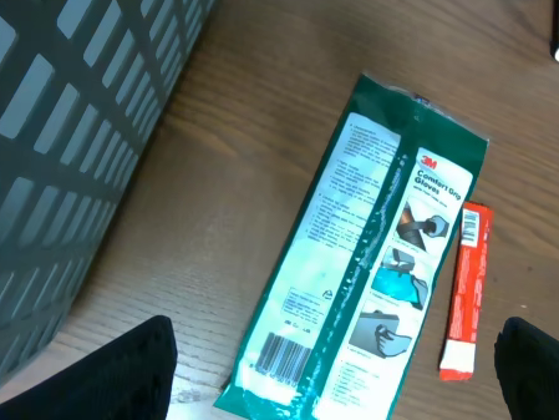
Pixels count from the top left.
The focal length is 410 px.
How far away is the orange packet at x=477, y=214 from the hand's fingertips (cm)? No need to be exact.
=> 31 cm
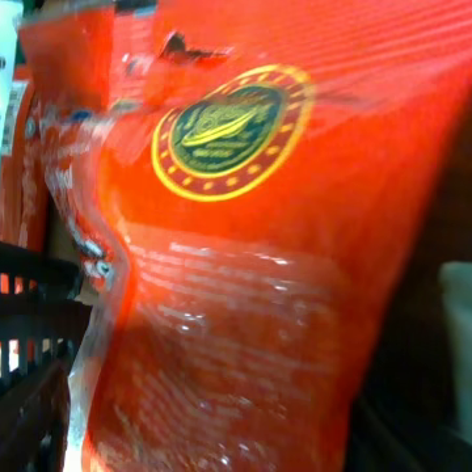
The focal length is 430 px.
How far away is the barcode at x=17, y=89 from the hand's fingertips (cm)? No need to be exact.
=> 15 cm
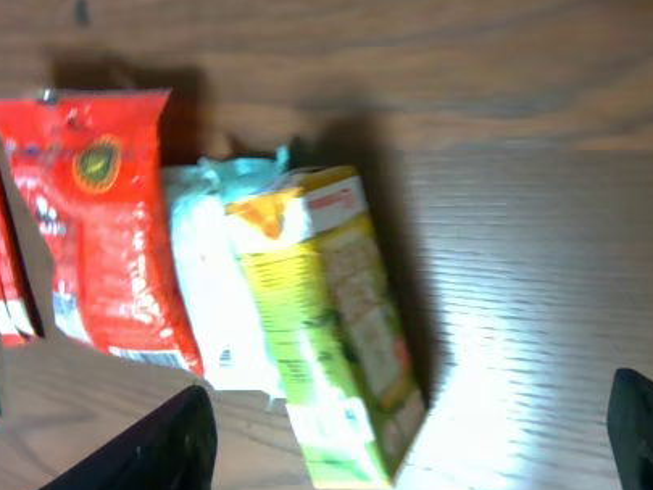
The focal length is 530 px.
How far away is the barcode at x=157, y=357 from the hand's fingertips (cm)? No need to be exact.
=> 24 cm
